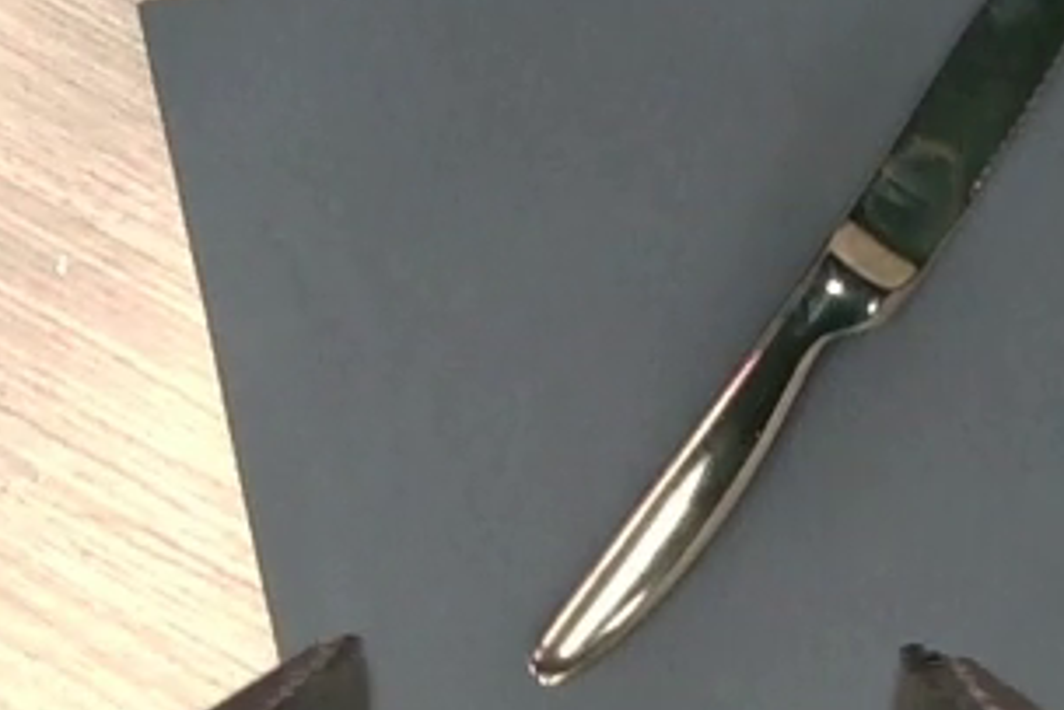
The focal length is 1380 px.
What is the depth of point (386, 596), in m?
0.306
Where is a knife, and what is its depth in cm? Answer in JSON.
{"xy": [869, 271], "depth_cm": 26.9}
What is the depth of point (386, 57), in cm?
28.0
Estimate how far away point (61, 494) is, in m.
0.315
